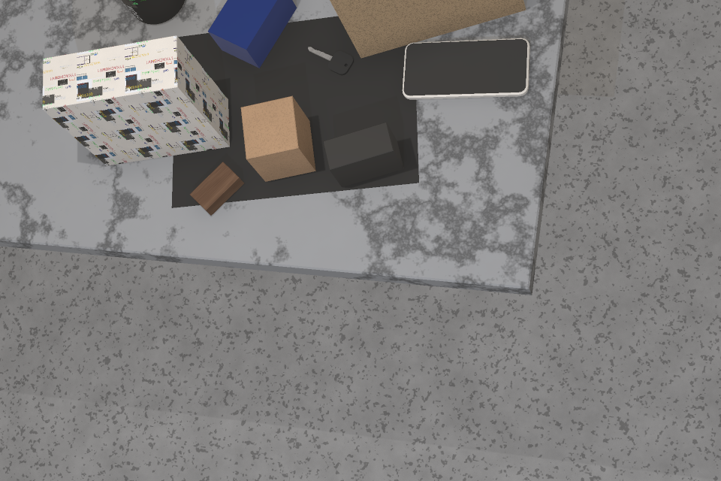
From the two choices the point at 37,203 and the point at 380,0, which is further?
the point at 37,203

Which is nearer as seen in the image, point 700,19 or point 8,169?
point 8,169

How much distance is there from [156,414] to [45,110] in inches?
35.99

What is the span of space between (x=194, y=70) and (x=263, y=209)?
0.180 meters

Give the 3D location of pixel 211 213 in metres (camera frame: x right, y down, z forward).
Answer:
(-0.173, -0.031, 1.575)

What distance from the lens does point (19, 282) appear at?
7.926 ft

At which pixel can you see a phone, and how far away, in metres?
(466,69), 1.551 metres

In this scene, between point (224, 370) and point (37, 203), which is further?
point (224, 370)

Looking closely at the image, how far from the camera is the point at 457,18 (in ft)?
5.093

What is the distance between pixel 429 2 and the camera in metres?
1.507

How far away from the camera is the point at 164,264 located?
2.360 metres

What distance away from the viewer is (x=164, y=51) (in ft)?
4.780

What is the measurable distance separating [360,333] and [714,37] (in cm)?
76.6

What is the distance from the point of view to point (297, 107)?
1.532m

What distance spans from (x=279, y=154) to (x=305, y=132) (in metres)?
0.057

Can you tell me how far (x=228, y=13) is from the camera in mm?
1595

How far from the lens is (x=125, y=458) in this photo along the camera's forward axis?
7.437ft

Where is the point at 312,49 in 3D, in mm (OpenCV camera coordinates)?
(-58, -227, 1612)
